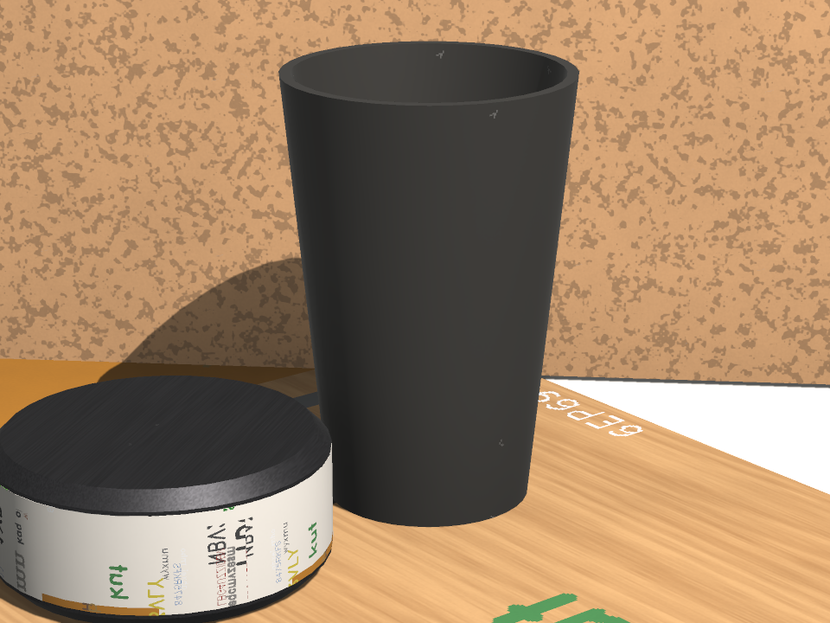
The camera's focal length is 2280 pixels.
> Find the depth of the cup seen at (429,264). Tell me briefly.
About 56.0cm from the camera.
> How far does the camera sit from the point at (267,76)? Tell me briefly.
Its depth is about 67.8cm.
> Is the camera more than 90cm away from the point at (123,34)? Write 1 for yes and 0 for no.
0
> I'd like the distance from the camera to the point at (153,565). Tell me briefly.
Estimated at 52.6cm.
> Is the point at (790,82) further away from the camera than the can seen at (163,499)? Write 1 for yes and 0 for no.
1
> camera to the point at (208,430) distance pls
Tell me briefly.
55.9cm or so.
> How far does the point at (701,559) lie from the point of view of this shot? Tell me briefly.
57.1cm.
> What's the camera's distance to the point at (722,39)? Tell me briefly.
That's 66.2cm.
